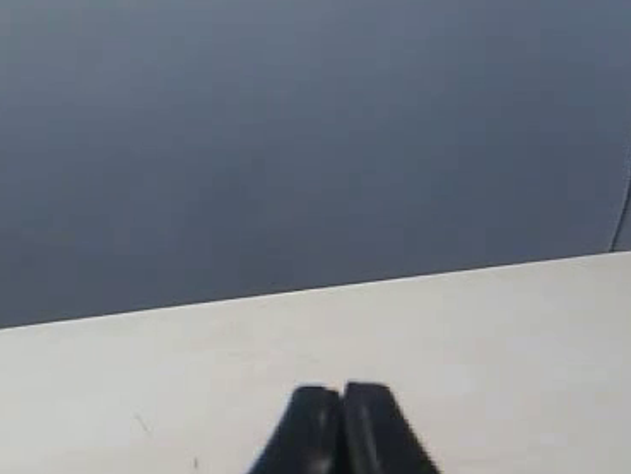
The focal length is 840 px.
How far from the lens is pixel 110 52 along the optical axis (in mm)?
823

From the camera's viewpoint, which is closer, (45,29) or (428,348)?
(428,348)

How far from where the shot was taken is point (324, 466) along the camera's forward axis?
0.092 m

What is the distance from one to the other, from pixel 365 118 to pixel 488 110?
5.07 inches

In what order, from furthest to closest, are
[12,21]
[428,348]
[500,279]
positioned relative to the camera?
[12,21] → [500,279] → [428,348]

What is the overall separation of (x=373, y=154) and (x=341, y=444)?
2.621ft

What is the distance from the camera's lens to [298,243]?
943 mm

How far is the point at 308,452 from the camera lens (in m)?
0.095

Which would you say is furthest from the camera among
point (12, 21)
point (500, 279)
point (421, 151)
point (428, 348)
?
point (421, 151)

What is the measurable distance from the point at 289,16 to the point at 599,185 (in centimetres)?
39.5

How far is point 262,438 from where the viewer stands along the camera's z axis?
0.575m

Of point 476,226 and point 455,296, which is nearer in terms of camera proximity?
point 455,296

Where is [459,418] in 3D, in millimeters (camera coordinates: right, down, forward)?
(97, 122, 569)

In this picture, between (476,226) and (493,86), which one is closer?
(493,86)

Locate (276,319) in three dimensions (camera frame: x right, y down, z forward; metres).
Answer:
(-0.031, 0.066, 0.680)

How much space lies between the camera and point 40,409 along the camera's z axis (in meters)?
0.623

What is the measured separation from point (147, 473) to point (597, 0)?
0.606 meters

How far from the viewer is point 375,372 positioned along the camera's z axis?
0.616m

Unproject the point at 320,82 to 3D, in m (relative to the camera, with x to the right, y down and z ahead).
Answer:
(0.005, -0.155, 0.843)

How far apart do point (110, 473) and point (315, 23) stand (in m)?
0.459

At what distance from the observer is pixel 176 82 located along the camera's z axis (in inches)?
32.99

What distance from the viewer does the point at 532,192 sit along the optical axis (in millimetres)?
927

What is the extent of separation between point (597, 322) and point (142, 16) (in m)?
0.496
